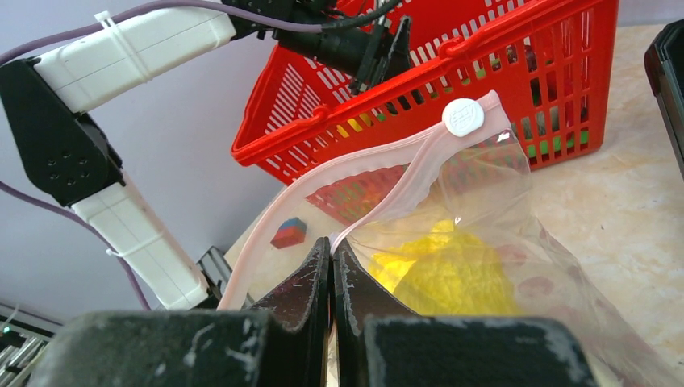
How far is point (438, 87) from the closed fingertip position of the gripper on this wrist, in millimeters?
265

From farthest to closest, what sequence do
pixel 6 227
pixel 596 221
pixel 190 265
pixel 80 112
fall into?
pixel 6 227 > pixel 190 265 > pixel 596 221 > pixel 80 112

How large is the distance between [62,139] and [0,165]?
14.90 inches

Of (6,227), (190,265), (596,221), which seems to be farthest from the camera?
(6,227)

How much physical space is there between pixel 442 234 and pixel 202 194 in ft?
2.240

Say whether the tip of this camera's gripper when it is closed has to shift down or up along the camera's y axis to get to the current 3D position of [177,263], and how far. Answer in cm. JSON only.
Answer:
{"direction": "down", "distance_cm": 6.4}

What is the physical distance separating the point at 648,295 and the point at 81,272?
2.895 ft

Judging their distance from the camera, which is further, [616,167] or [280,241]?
[280,241]

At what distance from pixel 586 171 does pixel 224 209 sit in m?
0.694

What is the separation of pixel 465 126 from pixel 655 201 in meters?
0.367

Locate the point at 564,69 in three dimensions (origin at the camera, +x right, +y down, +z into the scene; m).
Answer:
(0.221, -0.125, 0.343)

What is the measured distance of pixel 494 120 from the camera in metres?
0.143

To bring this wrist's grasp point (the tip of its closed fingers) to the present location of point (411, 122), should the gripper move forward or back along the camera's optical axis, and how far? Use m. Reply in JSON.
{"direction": "forward", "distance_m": 0.249}

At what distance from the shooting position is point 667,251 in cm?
33.7

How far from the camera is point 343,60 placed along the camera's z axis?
42.1 cm

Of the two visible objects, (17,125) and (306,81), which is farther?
(306,81)

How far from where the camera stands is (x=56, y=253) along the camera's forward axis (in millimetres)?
647

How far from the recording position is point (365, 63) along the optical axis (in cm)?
40.5

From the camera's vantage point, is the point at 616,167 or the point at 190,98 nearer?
the point at 616,167

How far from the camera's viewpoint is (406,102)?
0.384 m

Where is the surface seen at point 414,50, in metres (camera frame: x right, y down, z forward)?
(0.128, -0.259, 0.618)

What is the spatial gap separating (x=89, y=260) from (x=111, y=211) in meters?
0.413

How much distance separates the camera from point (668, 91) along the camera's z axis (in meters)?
0.275

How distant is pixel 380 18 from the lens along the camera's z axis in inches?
15.89

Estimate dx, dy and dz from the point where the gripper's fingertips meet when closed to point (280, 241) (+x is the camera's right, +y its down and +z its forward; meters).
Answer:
(-0.113, 0.066, 0.511)

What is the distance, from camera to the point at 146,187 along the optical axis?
27.64 inches

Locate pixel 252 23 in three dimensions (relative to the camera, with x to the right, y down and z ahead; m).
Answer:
(-0.096, -0.184, 0.370)
